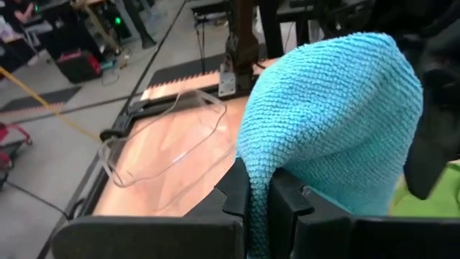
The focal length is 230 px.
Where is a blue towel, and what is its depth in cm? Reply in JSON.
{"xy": [330, 123], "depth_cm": 8.5}
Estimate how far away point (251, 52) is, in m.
0.577
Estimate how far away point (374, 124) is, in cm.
9.2
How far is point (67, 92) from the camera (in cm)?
350.1
